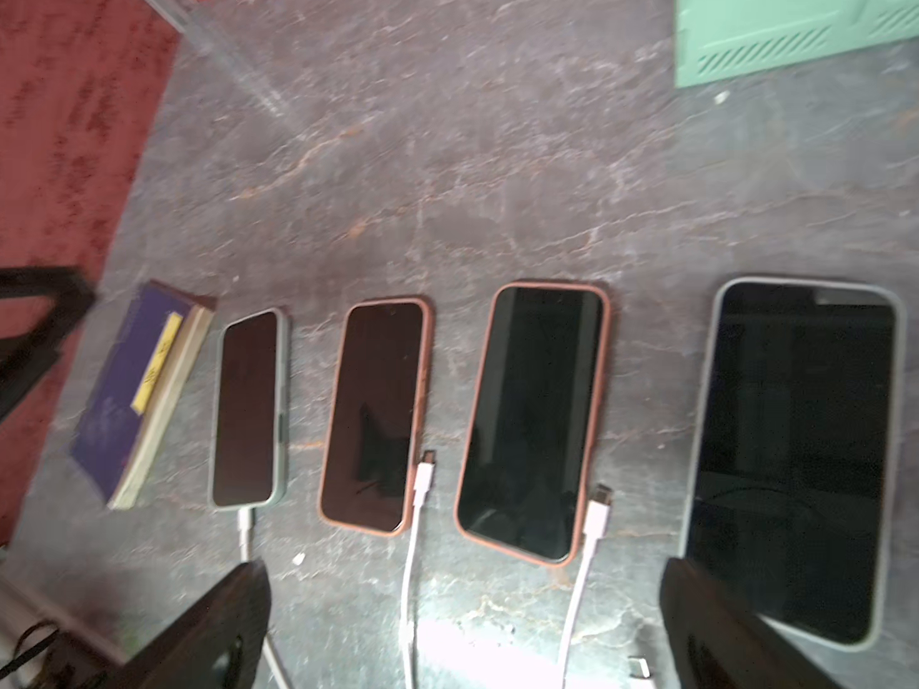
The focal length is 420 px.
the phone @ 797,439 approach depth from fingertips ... 10 cm
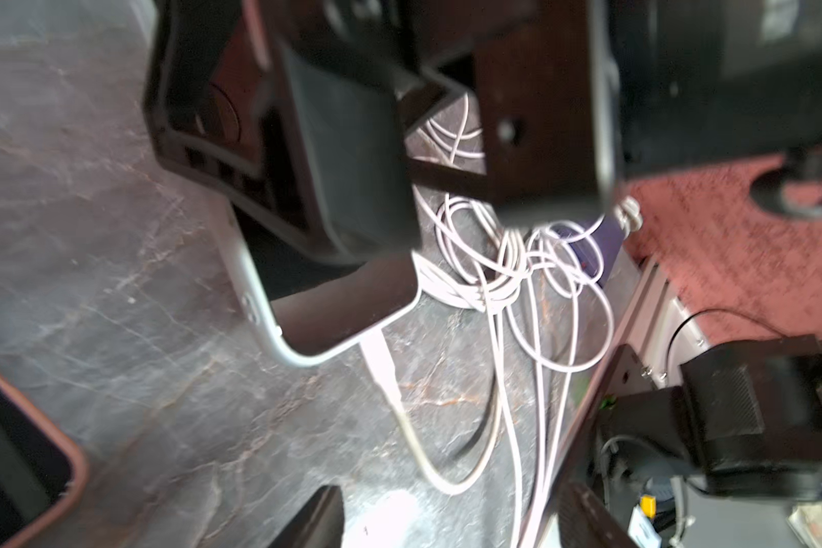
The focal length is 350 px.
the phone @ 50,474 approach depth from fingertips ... 2 cm
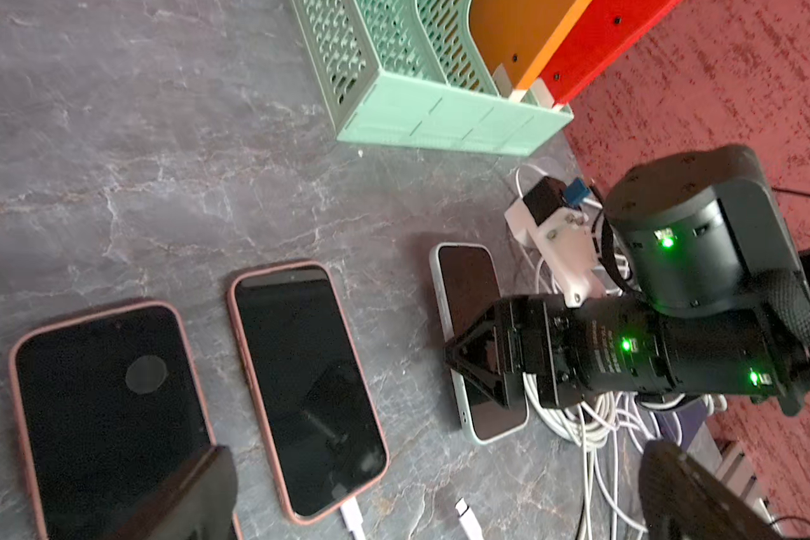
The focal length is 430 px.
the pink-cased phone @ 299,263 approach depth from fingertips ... 21 cm
